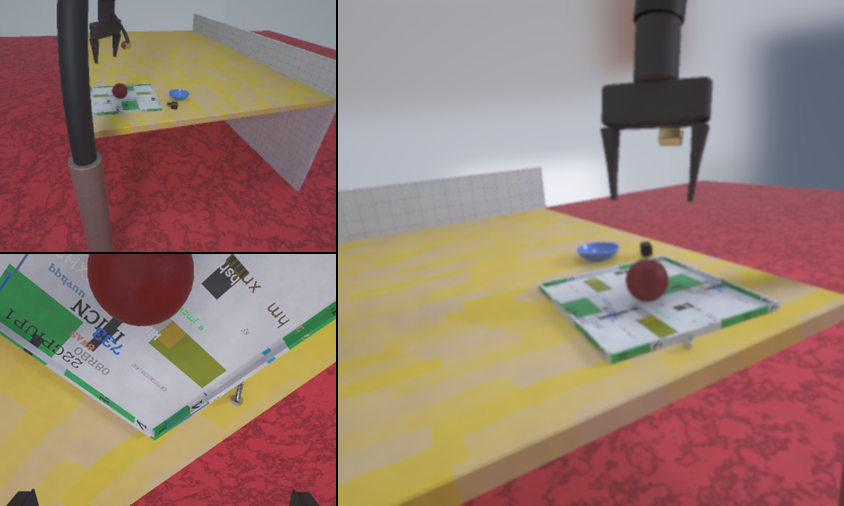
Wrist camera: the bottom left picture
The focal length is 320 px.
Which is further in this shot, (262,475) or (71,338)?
(262,475)

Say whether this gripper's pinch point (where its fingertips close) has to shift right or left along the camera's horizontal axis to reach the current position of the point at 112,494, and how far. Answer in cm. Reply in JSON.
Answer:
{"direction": "left", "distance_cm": 7.2}

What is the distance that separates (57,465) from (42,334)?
7.31 inches

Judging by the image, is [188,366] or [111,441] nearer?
[188,366]

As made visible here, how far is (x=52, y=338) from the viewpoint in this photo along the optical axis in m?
0.271

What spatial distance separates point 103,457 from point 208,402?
0.503 ft

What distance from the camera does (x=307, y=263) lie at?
22.3 cm

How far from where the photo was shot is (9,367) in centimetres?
29.7

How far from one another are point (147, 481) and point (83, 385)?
0.167 metres

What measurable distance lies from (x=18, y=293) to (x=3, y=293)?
0.011 metres

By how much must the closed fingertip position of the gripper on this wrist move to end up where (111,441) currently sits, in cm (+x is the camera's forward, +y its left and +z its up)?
(23.0, 6.2, -2.1)

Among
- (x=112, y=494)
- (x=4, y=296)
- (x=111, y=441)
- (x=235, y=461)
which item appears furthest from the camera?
(x=235, y=461)

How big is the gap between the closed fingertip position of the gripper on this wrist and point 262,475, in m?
1.338

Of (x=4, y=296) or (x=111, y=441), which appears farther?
(x=111, y=441)

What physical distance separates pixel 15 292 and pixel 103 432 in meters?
0.167

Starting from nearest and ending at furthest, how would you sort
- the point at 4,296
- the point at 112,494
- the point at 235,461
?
1. the point at 4,296
2. the point at 112,494
3. the point at 235,461

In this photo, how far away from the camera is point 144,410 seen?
317 mm

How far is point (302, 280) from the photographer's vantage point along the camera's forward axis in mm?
230

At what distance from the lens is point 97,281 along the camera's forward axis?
0.586 ft

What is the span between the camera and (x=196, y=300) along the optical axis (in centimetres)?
24.4

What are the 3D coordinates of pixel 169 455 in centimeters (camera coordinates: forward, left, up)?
(36.1, -0.2, -8.6)

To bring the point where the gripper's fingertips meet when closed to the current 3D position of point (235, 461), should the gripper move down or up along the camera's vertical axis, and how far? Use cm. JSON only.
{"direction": "down", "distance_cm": 28.7}

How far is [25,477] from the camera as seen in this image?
40.2 cm

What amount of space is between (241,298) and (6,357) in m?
0.214

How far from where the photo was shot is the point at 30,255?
0.753ft

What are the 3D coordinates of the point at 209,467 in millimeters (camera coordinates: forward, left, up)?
(1330, -174, -367)

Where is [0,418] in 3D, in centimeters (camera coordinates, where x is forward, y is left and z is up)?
(33.9, 18.0, -4.1)
